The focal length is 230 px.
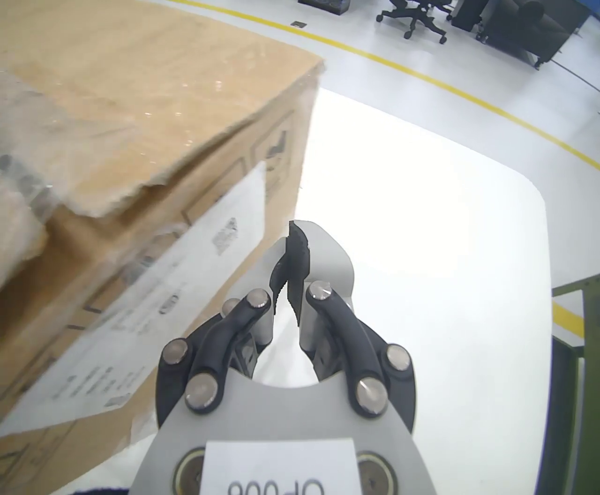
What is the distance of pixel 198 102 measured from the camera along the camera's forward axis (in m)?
0.084

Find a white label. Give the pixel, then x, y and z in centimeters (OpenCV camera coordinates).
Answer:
(139, 300), at (-5.6, 2.3, 8.3)

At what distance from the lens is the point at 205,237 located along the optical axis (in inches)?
3.92

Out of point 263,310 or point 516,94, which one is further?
point 516,94

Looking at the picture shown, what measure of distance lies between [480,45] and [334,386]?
3614 millimetres

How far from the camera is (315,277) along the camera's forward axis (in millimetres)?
90

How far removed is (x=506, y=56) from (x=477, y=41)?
0.353m

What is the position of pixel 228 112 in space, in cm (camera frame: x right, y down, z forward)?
(-2.3, -4.7, 8.3)

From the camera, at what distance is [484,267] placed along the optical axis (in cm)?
24.9

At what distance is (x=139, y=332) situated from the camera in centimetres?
9.4

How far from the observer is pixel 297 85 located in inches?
3.92

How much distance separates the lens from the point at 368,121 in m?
0.346

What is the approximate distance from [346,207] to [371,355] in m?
0.223

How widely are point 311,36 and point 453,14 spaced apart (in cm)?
190.2

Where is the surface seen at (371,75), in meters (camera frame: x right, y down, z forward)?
(0.597, -1.193, 1.578)

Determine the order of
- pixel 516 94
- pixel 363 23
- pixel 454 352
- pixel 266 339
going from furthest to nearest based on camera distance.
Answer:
pixel 363 23 → pixel 516 94 → pixel 454 352 → pixel 266 339

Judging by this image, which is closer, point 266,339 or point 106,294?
point 106,294

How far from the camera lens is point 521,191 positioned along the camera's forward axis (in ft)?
1.011
